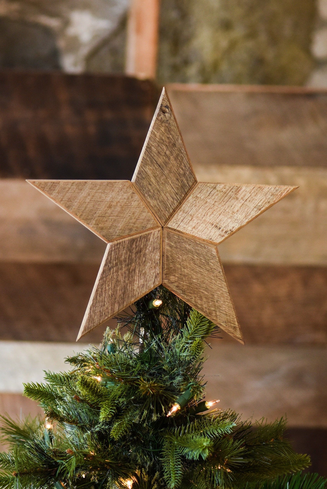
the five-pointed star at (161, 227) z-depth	593 millimetres
